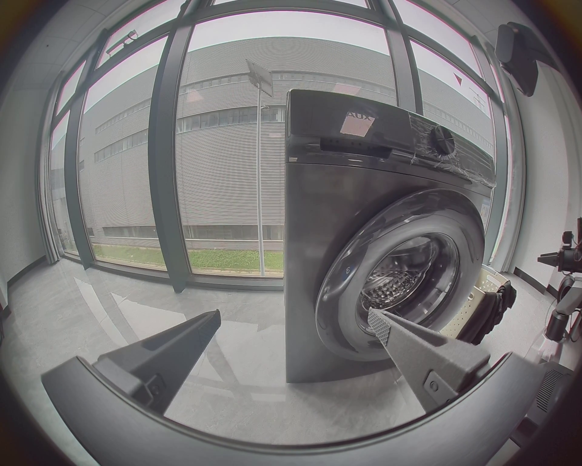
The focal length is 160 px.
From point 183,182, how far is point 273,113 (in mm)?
668

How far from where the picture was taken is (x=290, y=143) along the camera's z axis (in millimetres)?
209

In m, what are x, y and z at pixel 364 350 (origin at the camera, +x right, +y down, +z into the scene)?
(0.190, 0.303, 0.324)

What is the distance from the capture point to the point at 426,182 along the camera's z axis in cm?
22.6

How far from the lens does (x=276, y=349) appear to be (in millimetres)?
594

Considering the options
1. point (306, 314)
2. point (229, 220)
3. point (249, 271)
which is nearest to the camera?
point (306, 314)

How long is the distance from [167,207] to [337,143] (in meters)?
0.98

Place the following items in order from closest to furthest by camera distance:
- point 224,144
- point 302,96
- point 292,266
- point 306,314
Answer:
point 302,96 < point 292,266 < point 306,314 < point 224,144

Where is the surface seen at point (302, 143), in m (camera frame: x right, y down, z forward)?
(0.017, -0.129, 0.208)

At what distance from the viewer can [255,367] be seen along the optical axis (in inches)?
19.93

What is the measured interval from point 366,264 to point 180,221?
1.07 metres

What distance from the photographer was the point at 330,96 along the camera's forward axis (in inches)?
7.45

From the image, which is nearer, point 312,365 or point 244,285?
point 312,365

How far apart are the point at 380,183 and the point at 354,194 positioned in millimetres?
50

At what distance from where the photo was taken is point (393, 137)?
199mm

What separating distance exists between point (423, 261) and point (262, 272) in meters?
0.90

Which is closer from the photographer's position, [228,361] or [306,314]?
[306,314]

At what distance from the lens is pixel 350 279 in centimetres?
25.0

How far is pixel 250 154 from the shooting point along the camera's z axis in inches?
31.34

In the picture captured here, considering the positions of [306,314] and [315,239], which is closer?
[315,239]

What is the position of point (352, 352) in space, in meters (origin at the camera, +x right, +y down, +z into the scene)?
(0.156, 0.299, 0.320)

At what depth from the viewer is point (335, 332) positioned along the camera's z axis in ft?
0.96

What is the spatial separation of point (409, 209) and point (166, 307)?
3.915ft
